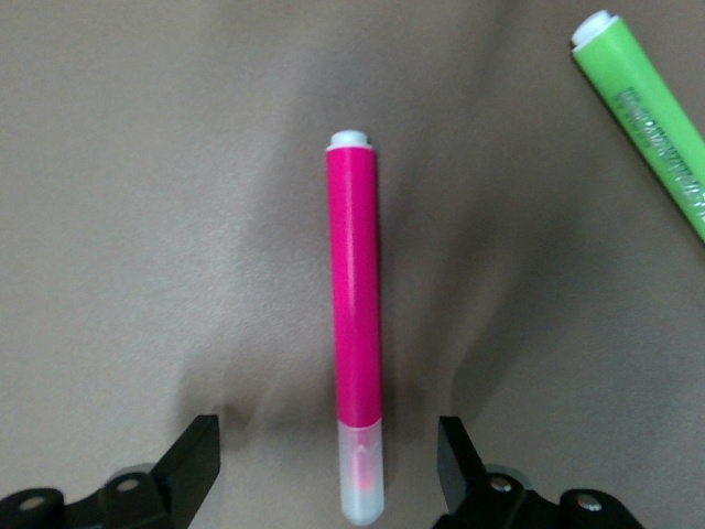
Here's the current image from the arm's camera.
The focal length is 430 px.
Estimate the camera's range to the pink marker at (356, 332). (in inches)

Approximately 5.5 in.

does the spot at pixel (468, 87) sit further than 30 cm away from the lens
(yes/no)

No.

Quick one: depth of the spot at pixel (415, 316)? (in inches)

Approximately 5.9 in.

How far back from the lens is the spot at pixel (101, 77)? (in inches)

Approximately 5.6 in.

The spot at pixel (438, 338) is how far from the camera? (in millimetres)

Approximately 152 mm.

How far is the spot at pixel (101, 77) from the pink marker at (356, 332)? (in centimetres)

Approximately 12.1 cm.

